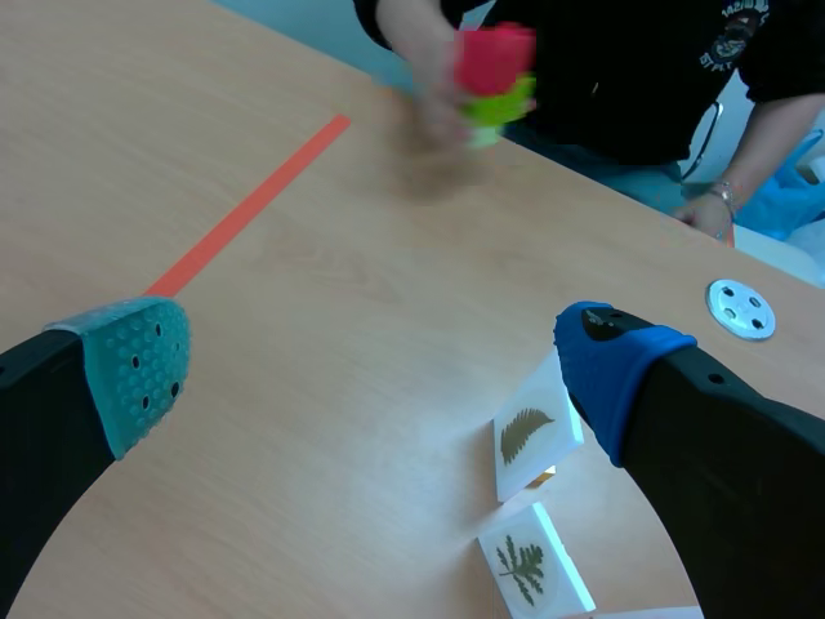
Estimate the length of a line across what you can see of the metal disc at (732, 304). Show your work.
Actual size ~ 7.9 cm
Edges: (707, 288), (774, 332)
Size in the image = sqrt((774 - 707)**2 + (332 - 288)**2) = 80 px
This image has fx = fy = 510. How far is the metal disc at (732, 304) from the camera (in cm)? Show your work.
Distance from the camera = focal length * actual size / size in the image = 510 * 7.9 / 80 = 50.4 cm
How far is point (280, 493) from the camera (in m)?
0.329
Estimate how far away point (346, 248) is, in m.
0.457
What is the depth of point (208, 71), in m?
0.555
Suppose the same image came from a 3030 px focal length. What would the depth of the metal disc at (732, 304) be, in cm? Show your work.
Distance from the camera = focal length * actual size / size in the image = 3030 * 7.9 / 80 = 299.2 cm
